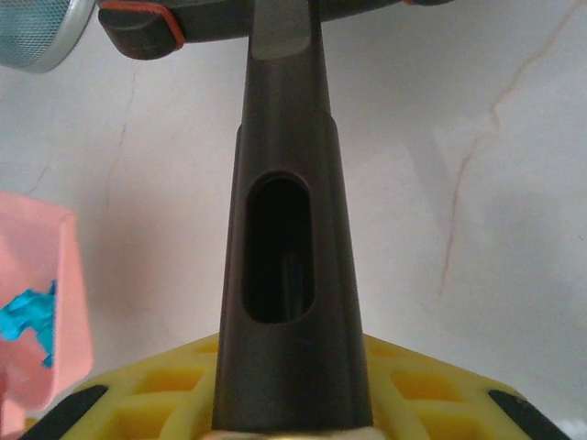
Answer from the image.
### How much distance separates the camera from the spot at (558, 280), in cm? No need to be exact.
14 cm

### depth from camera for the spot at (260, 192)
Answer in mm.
64 mm

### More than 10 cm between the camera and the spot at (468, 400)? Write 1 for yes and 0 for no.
0

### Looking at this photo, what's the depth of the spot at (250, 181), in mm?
64 mm

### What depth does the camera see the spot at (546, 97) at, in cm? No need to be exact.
15 cm

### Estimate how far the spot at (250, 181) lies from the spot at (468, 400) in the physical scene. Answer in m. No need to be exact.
0.05 m

